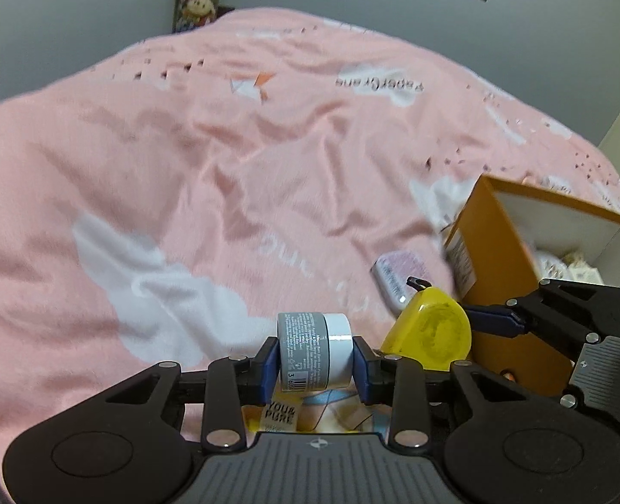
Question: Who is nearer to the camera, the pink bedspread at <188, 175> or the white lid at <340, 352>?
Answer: The white lid.

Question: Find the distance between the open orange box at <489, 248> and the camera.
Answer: 258 mm.

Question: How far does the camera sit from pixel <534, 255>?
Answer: 336 mm.

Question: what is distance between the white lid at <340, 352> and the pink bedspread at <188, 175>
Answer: 202 mm.

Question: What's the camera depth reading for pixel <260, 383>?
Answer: 100 mm.

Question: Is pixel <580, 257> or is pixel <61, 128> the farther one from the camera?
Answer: Pixel <580, 257>.

